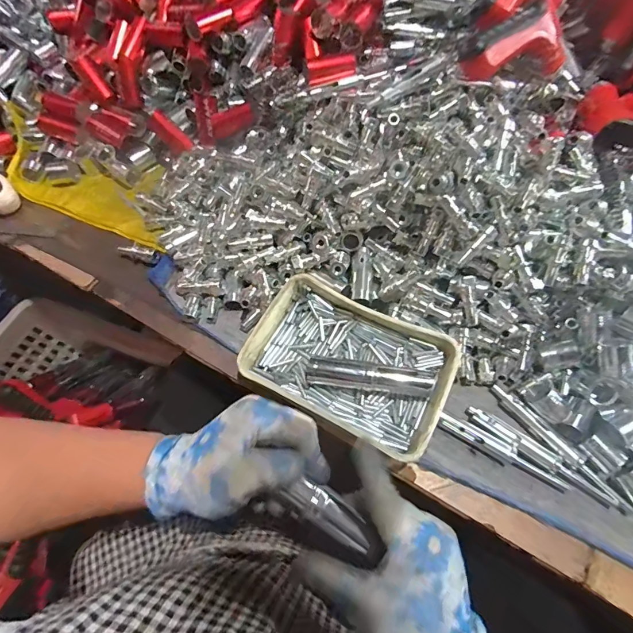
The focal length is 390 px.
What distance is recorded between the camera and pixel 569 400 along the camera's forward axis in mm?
406

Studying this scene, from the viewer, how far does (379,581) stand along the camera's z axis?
0.831 ft

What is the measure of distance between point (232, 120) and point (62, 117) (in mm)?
248

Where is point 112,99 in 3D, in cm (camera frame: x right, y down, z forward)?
(-30.5, -32.5, 59.1)

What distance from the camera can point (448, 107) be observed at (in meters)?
0.432

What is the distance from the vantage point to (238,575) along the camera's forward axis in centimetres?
29.3

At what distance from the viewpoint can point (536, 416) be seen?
403 mm

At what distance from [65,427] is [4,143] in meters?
0.510

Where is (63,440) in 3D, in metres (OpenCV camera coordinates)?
(-0.206, 0.101, 0.322)

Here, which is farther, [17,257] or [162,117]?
[17,257]

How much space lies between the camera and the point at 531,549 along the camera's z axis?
1.200 feet

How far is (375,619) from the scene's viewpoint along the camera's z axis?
0.804ft

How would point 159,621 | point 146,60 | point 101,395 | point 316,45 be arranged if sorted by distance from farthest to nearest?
1. point 101,395
2. point 146,60
3. point 316,45
4. point 159,621

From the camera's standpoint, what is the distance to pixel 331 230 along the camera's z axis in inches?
17.62

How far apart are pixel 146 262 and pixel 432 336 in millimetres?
361

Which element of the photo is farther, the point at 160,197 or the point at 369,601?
the point at 160,197

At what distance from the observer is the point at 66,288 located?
95.1 centimetres

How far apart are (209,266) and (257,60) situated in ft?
0.984

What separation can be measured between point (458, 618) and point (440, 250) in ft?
1.078

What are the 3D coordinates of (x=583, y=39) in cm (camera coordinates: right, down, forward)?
(34.8, -36.0, 51.3)

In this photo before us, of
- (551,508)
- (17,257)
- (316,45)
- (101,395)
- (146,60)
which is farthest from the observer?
(17,257)

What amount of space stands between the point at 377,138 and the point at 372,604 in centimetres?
44.1

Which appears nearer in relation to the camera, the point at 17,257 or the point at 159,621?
the point at 159,621
